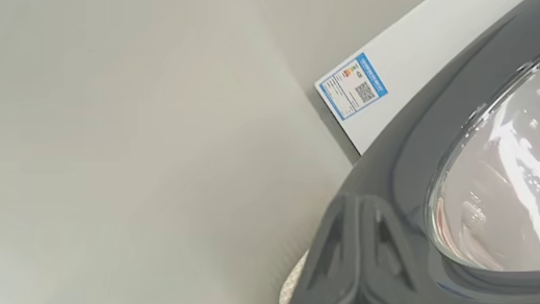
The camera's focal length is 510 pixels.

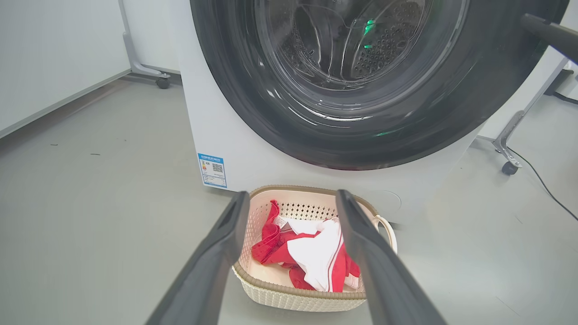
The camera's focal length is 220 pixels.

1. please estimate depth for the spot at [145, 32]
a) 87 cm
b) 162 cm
a
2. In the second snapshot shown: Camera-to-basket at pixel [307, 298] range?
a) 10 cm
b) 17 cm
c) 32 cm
c
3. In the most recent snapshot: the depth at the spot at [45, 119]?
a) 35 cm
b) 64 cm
b
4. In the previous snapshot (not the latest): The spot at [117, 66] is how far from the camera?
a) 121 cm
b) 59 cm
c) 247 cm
b
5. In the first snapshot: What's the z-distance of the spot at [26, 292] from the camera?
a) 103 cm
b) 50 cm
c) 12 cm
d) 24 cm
b
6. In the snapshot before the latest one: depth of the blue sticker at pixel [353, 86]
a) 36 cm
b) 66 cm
b
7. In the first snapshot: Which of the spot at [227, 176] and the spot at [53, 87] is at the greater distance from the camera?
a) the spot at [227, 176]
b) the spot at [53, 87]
a
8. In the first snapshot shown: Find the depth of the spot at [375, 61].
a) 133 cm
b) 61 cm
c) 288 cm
b
